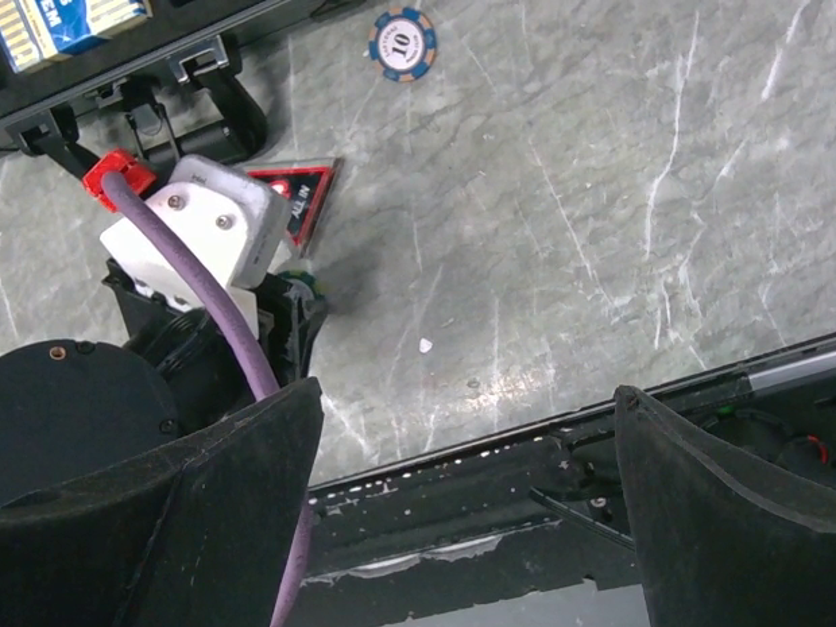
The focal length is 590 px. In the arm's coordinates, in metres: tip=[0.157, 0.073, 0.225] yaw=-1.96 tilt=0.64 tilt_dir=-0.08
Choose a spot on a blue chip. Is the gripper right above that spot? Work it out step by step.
Blue chip: pixel (405, 43)
Where the gripper would land: (558, 258)
Gap right in the picture ≈ -0.091 m
Gap up in the picture ≈ 0.123 m
Picture right, in the arm's axes = (cos(yaw), sin(yaw)) = (cos(-1.96), sin(-1.96)) = (-0.379, -0.925)
Picture up, in the arm's axes = (-sin(yaw), cos(yaw)) = (0.925, -0.379)
Move = gap right · picture right + gap up · picture up = -0.091 · (-0.379, -0.925) + 0.123 · (0.925, -0.379) = (0.148, 0.038) m
Target = tip + move = (0.157, 0.073) + (0.148, 0.038) = (0.305, 0.111) m
Distance to move = √(0.148² + 0.038²) = 0.153 m
Lined up (within 0.02 m)? 0.153 ≥ 0.02, so no
